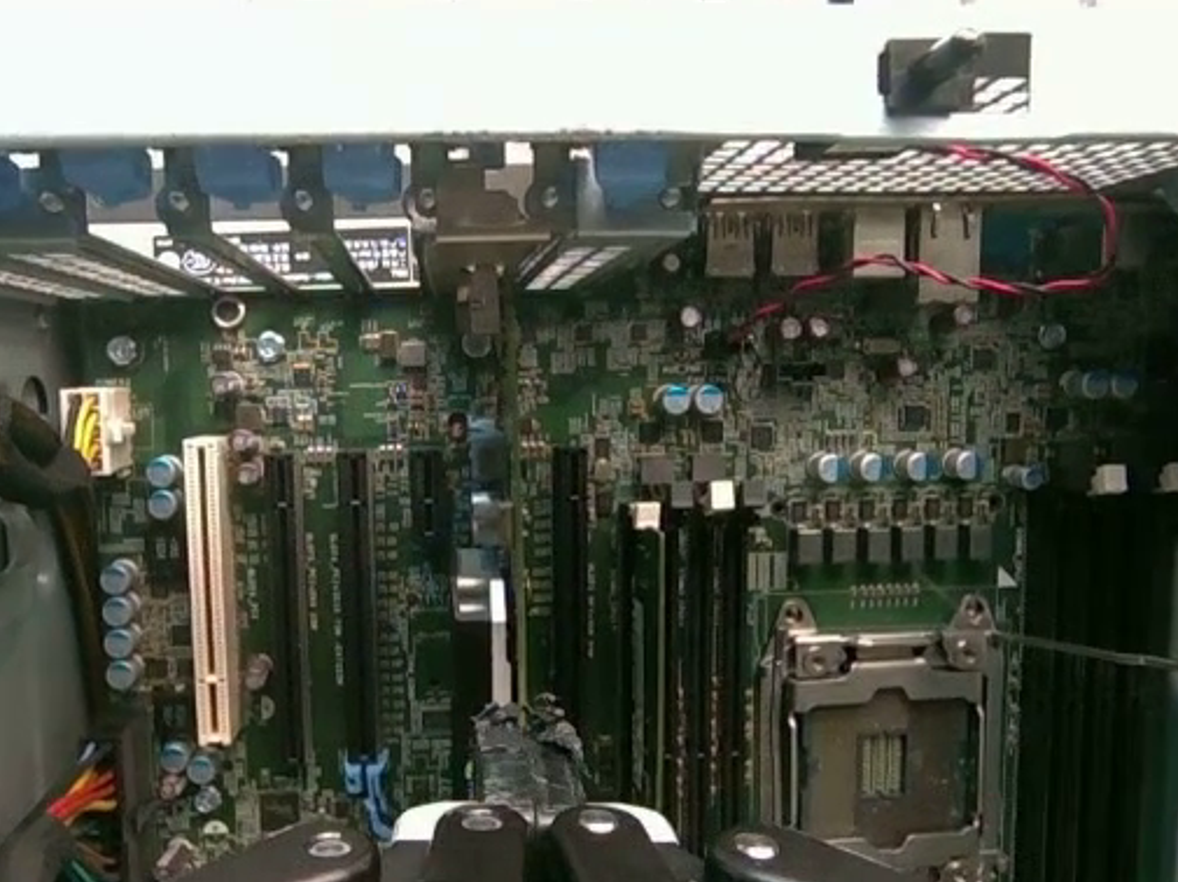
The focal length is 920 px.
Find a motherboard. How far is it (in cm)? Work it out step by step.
Position in the image: (654, 516)
Edges: (102, 515), (1024, 565)
Size in pixels = √((1024 - 102)² + (565 - 515)²) = 923 px
True size ≈ 27.4 cm
Depth = focal length × true size / size in pixels = 920 × 27.4 / 923 = 27.3 cm
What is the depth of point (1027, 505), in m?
0.274
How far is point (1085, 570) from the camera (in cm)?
27.6
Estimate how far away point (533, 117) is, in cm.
11.3
